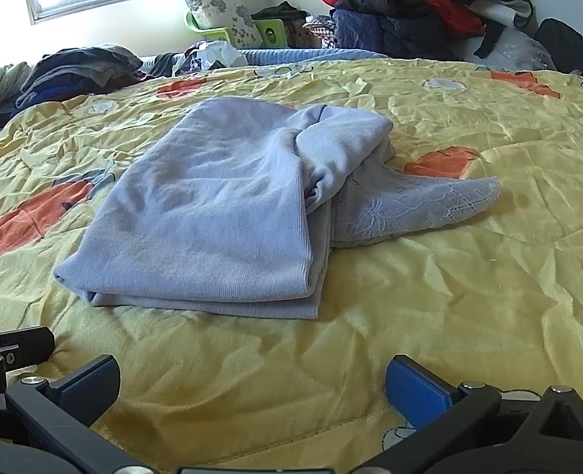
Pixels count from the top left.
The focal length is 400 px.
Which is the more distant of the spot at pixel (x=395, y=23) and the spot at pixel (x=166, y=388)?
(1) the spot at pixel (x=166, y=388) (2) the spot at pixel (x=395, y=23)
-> 2
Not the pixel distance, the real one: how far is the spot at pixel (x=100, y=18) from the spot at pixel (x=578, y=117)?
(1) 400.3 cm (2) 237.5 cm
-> 2
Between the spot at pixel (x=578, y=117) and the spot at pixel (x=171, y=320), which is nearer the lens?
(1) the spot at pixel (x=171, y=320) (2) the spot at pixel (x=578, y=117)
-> 1
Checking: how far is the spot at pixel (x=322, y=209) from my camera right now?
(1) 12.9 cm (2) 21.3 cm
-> 2
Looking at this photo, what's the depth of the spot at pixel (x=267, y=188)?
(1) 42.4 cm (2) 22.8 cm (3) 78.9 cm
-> 2
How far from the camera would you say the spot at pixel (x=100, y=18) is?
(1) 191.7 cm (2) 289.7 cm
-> 1
